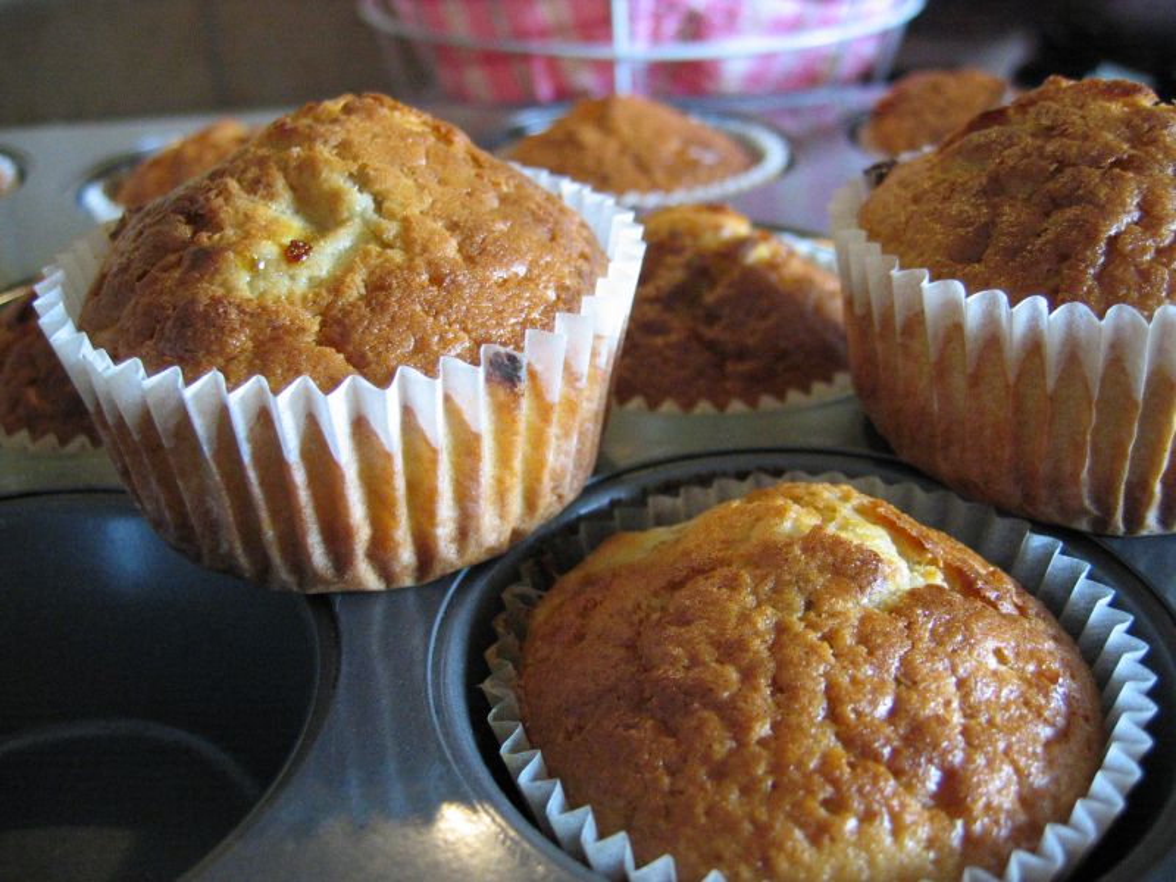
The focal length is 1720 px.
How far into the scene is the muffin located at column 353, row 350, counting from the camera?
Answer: Approximately 20.4cm.
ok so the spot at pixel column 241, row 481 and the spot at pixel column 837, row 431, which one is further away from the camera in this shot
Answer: I'd go with the spot at pixel column 837, row 431.
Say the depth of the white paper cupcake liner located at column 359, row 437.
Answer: Maybe 20.4cm.
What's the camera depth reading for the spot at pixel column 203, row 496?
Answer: It's 21.0cm away.
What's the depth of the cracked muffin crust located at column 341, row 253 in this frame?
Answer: Roughly 21.3cm.
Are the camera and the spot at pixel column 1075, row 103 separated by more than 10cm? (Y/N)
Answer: Y
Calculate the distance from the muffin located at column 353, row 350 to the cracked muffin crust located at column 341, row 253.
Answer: The distance is about 1.6cm.
